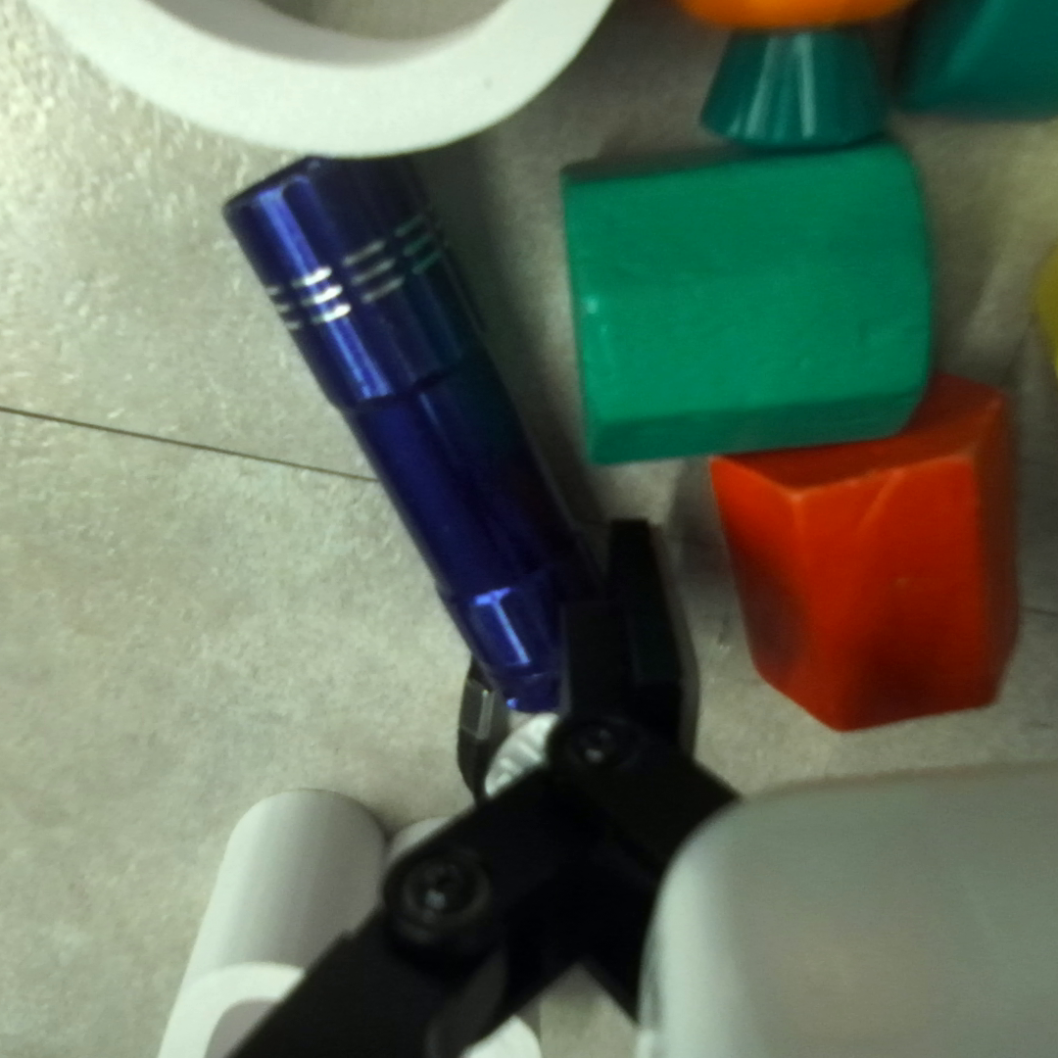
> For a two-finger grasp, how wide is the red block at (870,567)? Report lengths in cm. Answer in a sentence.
The breadth of the red block at (870,567) is about 3.8 cm.
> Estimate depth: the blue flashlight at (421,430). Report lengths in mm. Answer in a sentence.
Along the camera's viewing axis, the blue flashlight at (421,430) is 142 mm out.
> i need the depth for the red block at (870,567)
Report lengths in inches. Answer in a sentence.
The red block at (870,567) sits 5.4 in from the camera.
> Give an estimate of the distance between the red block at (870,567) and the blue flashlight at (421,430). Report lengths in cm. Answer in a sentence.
Between the red block at (870,567) and the blue flashlight at (421,430), the distance is 6.2 cm.
